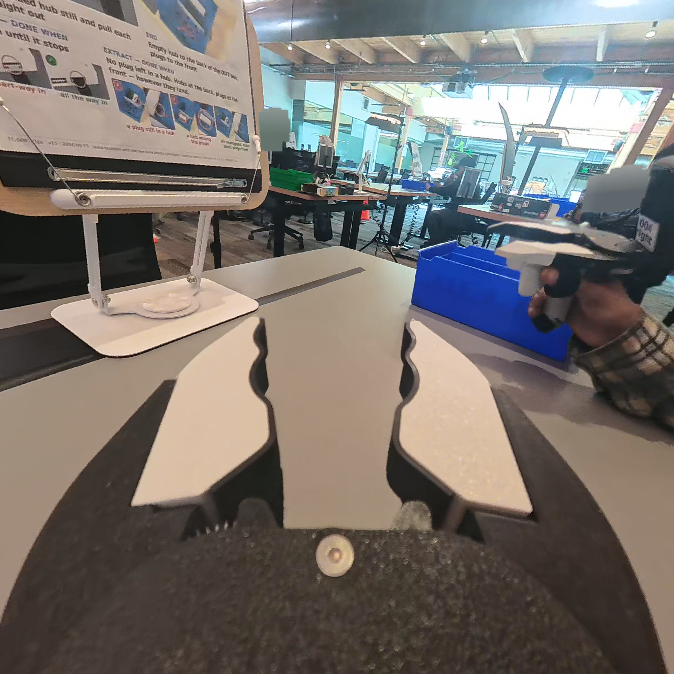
The depth of the white stand @ 154,314 is 41 cm.
Comparing how far pixel 344,324 and the grey table @ 328,287 are from the camera, the farther is the grey table @ 328,287.
The distance between the lens and the blue bin @ 483,295 is 51 cm.
The grey table @ 328,287 lies at a distance from the white stand @ 154,314 of about 32 cm.
From the lens, pixel 277,263 is about 71 cm away.
